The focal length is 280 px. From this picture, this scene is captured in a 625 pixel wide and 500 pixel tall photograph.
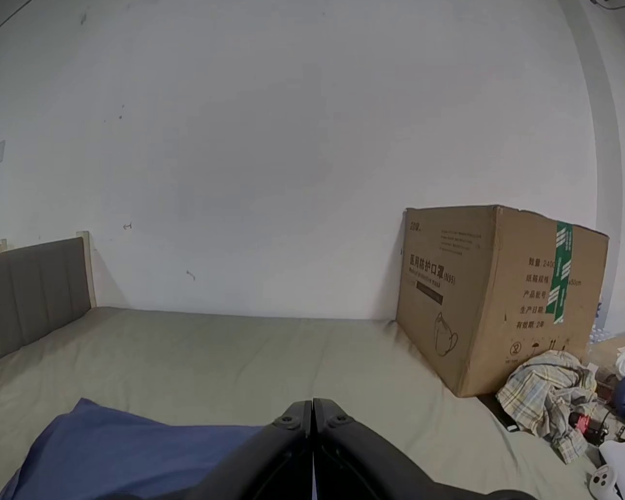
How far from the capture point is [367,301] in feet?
3.869

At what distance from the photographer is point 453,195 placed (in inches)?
44.24

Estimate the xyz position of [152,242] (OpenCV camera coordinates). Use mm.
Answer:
(-728, -53, 1125)

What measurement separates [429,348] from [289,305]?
611mm

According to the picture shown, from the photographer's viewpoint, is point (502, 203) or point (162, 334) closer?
point (162, 334)

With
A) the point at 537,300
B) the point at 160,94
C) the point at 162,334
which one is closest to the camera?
the point at 537,300

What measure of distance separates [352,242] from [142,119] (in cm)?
113.8

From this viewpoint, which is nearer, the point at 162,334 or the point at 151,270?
the point at 162,334

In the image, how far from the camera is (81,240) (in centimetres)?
104.7

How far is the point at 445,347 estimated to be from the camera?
2.298 ft

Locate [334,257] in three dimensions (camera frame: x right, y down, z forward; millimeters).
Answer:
(90, 31, 1154)

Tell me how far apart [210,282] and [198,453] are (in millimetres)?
847

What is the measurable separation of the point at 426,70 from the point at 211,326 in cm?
147.3

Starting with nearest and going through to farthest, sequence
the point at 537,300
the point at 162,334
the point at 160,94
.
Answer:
the point at 537,300
the point at 162,334
the point at 160,94

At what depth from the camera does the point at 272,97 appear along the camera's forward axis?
1072mm

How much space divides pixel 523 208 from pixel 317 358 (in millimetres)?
1245

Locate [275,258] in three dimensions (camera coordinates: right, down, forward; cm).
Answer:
(-15.3, 3.6, 114.9)

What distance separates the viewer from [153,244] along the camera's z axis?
3.698 ft

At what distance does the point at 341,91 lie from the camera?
3.525 feet

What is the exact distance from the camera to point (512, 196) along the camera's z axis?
111.9 centimetres

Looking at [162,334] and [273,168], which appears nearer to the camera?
[162,334]

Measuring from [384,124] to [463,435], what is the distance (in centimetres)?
114.0

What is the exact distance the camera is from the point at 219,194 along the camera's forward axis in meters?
1.112
